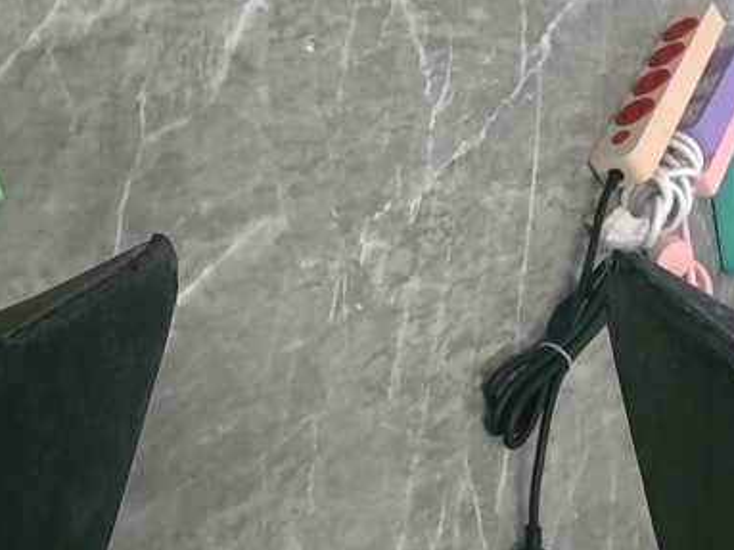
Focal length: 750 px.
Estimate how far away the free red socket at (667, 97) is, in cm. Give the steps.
Actual size ≈ 5.0 cm
Endpoints: (636, 80), (685, 107)
Apparent size = √((685 - 636)² + (107 - 80)²) = 56 px
Distance from the camera = focal length · actual size / apparent size = 750 · 5.0 / 56 = 67.0 cm
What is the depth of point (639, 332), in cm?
12.7
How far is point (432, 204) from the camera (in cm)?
49.8
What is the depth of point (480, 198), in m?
0.53
